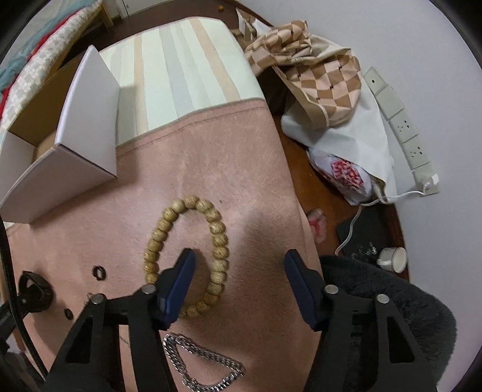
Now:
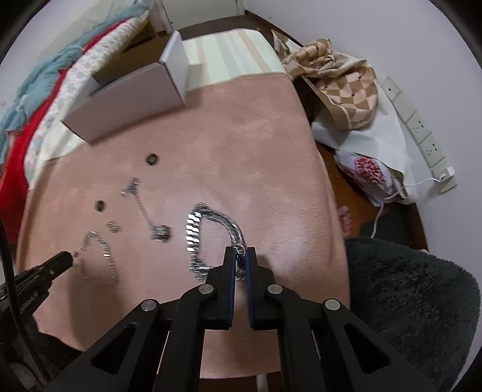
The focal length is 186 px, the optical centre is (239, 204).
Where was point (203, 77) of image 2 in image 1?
[138, 114]
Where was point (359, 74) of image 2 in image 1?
[340, 64]
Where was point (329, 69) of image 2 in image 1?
[304, 57]
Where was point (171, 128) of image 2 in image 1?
[108, 224]
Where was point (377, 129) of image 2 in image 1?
[357, 126]
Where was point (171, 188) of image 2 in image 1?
hidden
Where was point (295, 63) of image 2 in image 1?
[264, 51]
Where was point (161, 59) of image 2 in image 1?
[56, 140]
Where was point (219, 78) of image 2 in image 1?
[160, 117]
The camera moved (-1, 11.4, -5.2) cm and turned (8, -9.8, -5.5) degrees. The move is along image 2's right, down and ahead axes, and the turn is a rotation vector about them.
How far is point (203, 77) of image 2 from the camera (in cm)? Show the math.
Same point in image 1: (138, 114)
Lens distortion: too large to triangulate
Estimated depth ≈ 22.0 cm
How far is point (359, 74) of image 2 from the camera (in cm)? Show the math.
Same point in image 1: (340, 64)
Lens distortion: too large to triangulate
Estimated depth ≈ 42.6 cm
